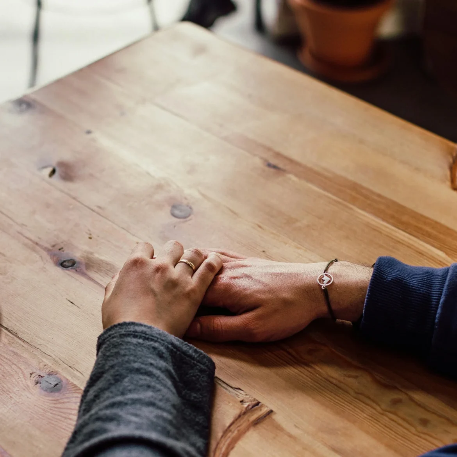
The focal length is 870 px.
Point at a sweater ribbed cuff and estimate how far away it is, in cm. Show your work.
Position in the image: (403, 304)
Edge pixels: (395, 345), (410, 266)
Span in pixels = √((410 − 395)² + (345 − 266)²) = 80 px
Real span ≈ 8.8 cm
Distance = focal length × real span / span in pixels = 870 × 8.8 / 80 = 95.7 cm
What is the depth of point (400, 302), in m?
0.944
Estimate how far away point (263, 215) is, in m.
1.096
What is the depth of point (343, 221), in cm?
109.0
